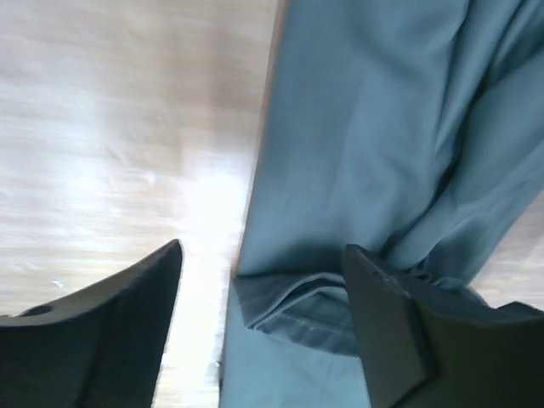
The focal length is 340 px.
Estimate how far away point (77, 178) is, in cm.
17.6
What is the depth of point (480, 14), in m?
0.15
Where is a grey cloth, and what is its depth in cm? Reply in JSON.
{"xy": [403, 148], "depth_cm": 18.2}
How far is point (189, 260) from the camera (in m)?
0.21
